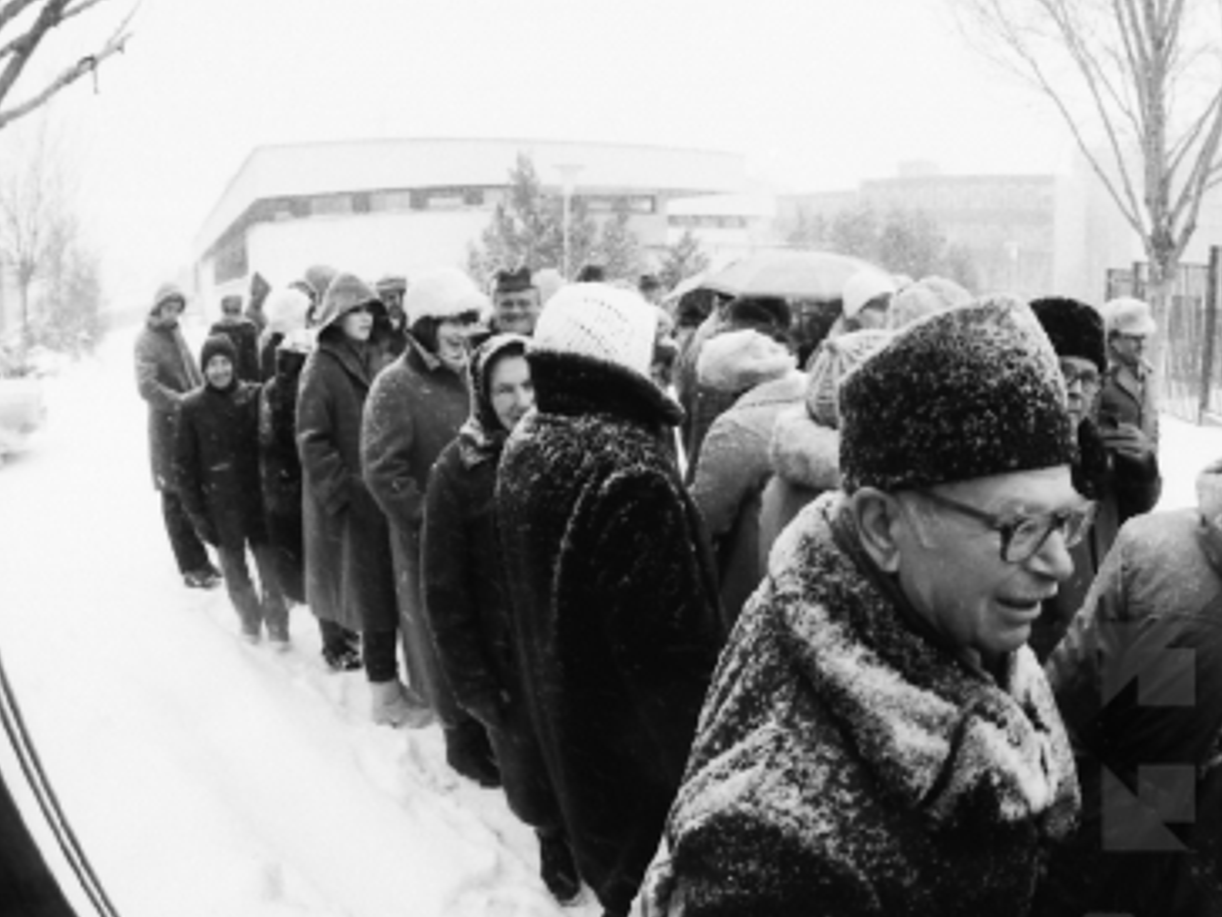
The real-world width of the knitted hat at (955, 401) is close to 0.22 m.
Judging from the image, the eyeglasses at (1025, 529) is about 0.20 m long.
